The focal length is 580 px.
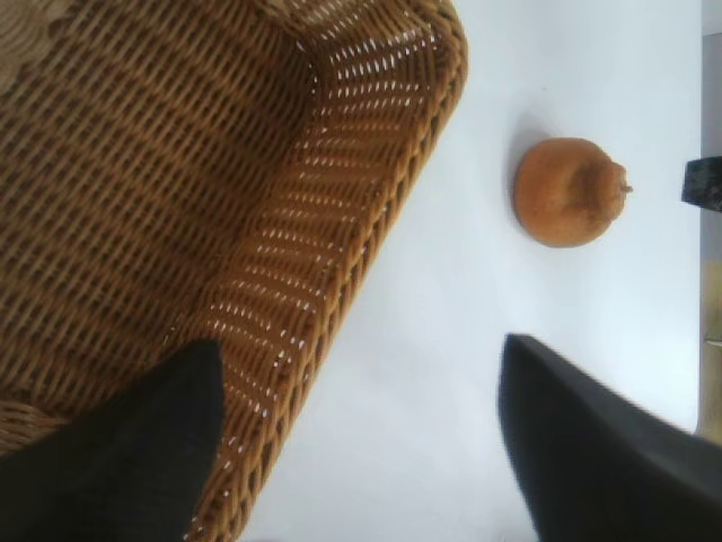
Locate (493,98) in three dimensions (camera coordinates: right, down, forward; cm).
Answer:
(8.6, -10.6, 40.5)

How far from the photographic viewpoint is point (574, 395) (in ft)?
0.307

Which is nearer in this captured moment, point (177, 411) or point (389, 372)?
point (177, 411)

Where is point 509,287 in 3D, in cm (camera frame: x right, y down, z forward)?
(10.8, 2.5, 44.8)

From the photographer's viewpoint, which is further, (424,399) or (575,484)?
(424,399)

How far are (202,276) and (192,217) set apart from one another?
0.030 metres

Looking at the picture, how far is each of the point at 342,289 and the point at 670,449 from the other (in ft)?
0.566

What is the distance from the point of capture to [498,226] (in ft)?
1.402

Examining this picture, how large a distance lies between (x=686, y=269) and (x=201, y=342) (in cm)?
62.5

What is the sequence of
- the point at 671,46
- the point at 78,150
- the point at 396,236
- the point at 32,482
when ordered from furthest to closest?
1. the point at 671,46
2. the point at 396,236
3. the point at 78,150
4. the point at 32,482

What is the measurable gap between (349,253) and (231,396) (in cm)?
7.9

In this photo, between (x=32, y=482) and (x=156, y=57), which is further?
(x=156, y=57)

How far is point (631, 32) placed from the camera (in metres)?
0.491

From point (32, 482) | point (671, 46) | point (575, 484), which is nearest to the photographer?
point (32, 482)

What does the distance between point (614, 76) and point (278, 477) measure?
39.9cm

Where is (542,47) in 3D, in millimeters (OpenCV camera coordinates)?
(125, -148, 427)

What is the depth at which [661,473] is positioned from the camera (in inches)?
2.72

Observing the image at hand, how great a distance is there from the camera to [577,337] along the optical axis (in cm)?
52.0

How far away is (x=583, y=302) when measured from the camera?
516mm

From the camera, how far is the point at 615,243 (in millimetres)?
531

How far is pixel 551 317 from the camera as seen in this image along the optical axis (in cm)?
48.9

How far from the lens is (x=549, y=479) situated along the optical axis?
100 millimetres

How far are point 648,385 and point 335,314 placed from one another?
1.646 ft
